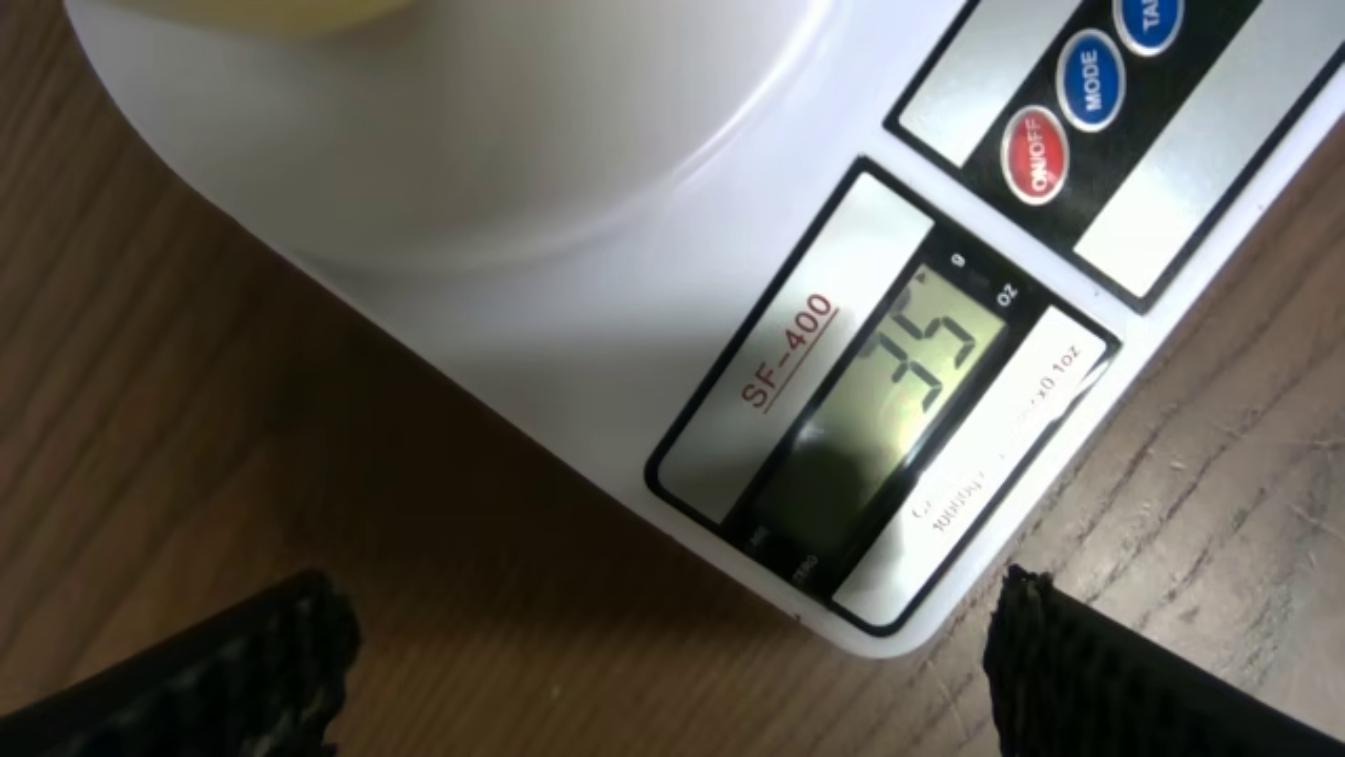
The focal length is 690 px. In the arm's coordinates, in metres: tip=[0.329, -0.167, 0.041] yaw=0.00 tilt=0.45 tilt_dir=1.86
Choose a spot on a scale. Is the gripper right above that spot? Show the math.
Scale: at (879, 234)
Where the gripper would land: (694, 564)
Gap right in the image ≈ 0.032 m
Gap up in the image ≈ 0.058 m
Image right, in the arm's axes = (cos(yaw), sin(yaw)) = (cos(0.00), sin(0.00)) = (1.000, 0.000)
Image up, in the arm's axes = (-sin(yaw), cos(yaw)) = (0.000, 1.000)
Move = gap right · image right + gap up · image up = 0.032 · (1.000, 0.000) + 0.058 · (0.000, 1.000) = (0.032, 0.058) m
Goal = tip + move = (0.329, -0.167) + (0.032, 0.058) = (0.361, -0.109) m
Distance to move = √(0.032² + 0.058²) = 0.066 m
Lined up (within 0.02 m)? 0.066 ≥ 0.02, so no
